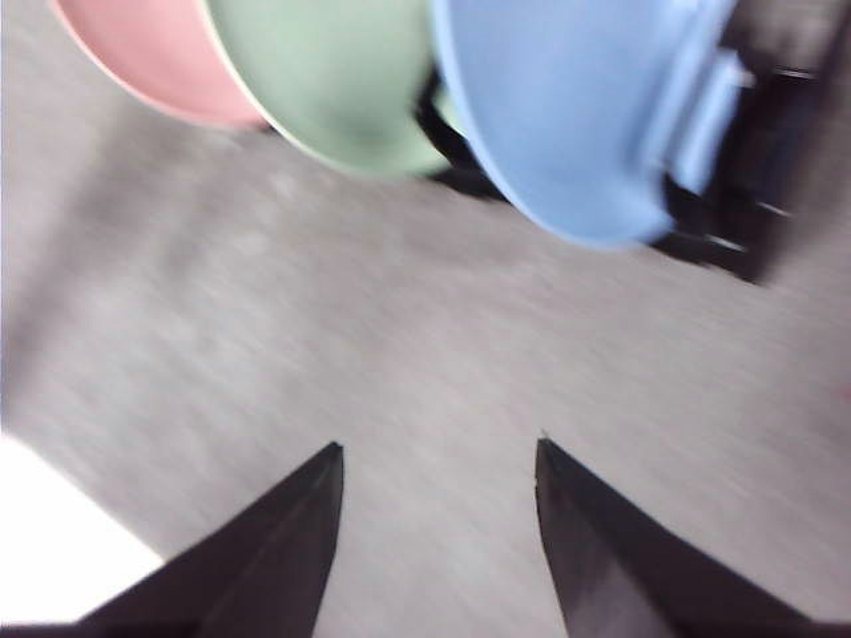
[INFO] the green plate @ [333, 69] depth along approach from the gripper tips: 27 cm
[INFO] gripper lateral delta to the green plate @ [333, 69]: left: 6 cm
[INFO] Euclidean distance to the pink plate @ [154, 45] from fingertips: 40 cm
[INFO] the green plate @ [333, 69] vertical displacement from gripper boresight, wrist camera: up: 8 cm
